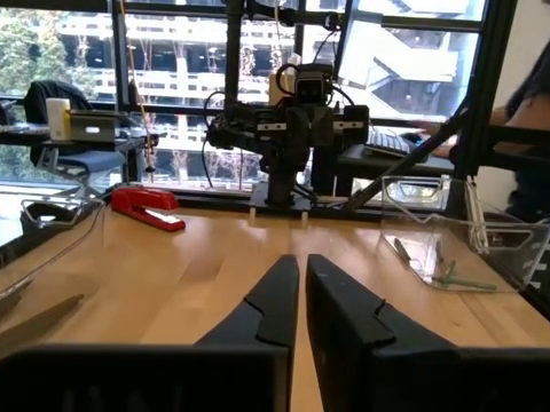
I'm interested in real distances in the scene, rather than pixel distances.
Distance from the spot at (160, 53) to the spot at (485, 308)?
122.9 inches or so.
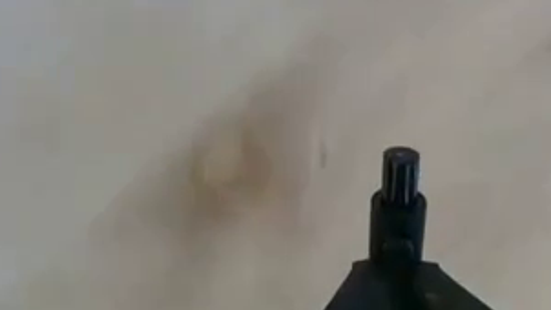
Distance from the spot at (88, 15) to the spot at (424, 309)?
4.5 inches or so.
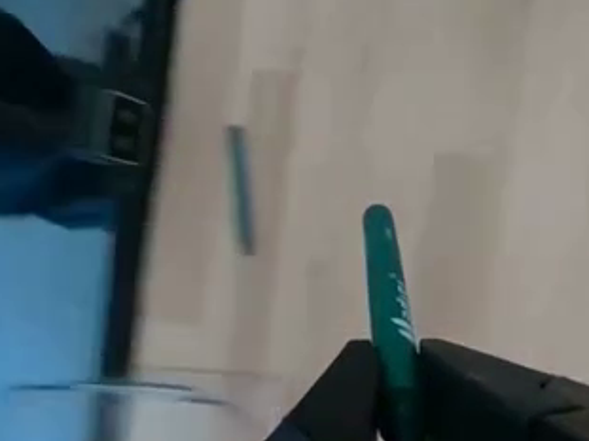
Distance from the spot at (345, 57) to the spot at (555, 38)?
5.1 inches or so.
